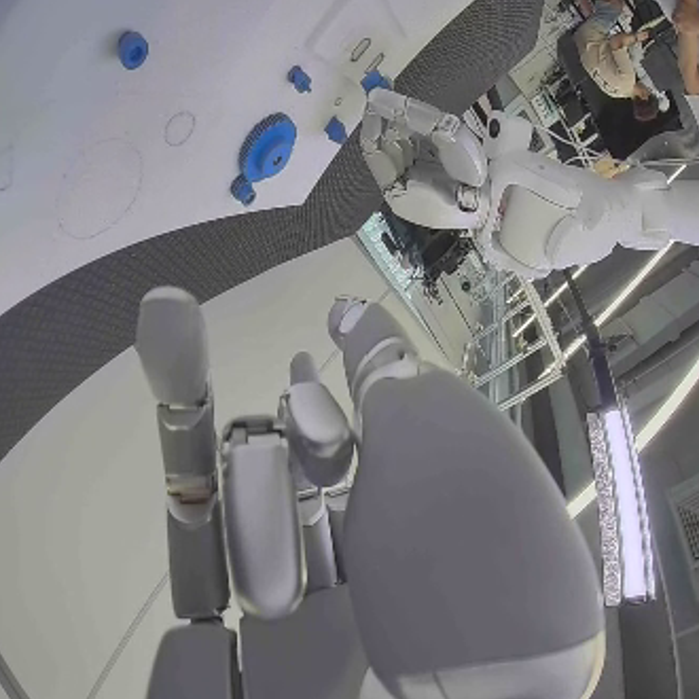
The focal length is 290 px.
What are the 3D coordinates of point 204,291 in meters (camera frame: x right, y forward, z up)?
(-0.222, 0.414, 0.076)

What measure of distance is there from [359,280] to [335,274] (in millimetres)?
141

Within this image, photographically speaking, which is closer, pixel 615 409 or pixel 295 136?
pixel 295 136

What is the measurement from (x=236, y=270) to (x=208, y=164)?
0.233 metres

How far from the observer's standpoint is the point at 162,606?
838 mm

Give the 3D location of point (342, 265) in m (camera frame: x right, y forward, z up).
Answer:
(-0.042, 1.467, 0.344)

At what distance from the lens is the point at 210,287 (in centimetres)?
42.3

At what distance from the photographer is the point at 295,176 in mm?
367

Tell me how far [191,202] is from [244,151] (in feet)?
0.207

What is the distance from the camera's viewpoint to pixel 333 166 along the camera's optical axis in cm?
42.4

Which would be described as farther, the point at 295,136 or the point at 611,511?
the point at 611,511

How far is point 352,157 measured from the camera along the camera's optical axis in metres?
0.442

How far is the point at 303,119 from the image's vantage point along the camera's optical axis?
0.281m

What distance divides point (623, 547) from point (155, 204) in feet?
2.726

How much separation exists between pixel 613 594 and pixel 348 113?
0.790 meters

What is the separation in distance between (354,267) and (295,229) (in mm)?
1015

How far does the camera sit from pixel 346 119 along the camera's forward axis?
33.5 centimetres

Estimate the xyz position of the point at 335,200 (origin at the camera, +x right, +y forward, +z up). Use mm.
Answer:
(-31, 545, 235)

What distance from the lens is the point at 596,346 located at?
581mm

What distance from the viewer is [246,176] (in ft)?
0.871
